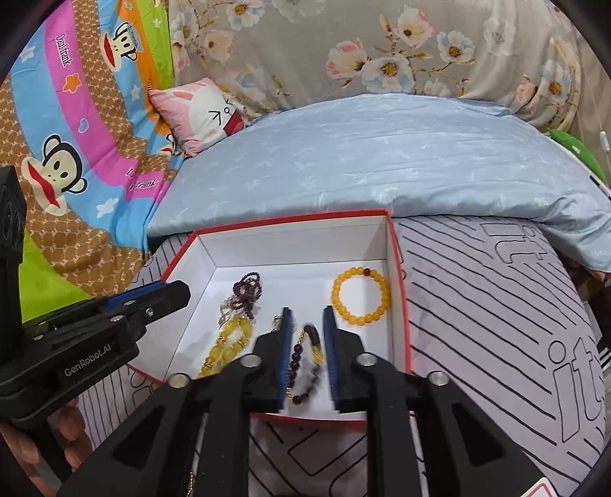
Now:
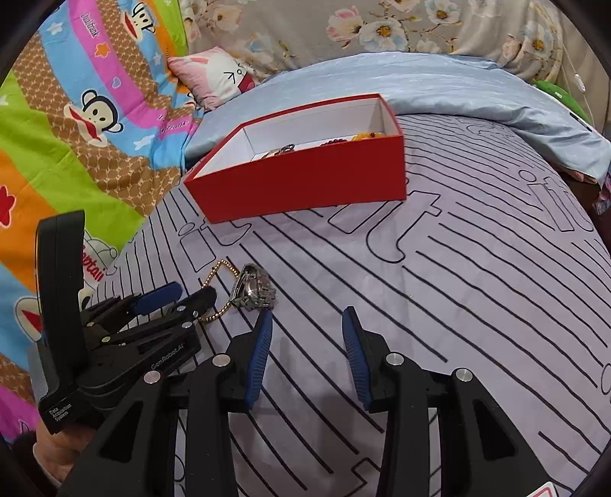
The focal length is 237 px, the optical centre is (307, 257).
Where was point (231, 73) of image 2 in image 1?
[217, 113]
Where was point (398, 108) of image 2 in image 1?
[409, 209]
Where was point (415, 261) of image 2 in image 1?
out of view
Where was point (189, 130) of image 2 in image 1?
[157, 194]
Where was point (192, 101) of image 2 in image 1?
[169, 147]
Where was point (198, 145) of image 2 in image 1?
[160, 225]
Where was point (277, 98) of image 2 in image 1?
[257, 162]
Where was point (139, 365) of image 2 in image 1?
on the gripper
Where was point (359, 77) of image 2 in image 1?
[359, 135]
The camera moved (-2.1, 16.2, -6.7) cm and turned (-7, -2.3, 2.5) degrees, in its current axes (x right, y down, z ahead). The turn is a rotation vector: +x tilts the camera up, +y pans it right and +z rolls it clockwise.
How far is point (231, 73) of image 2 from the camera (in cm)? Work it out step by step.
Match in image 1: (217, 113)
Lens distortion: too large to triangulate
Depth by eye ~ 78.3 cm
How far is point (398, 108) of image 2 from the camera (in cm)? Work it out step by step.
Match in image 1: (409, 209)
Lens distortion: too large to triangulate
Depth by eye ~ 33.8 cm
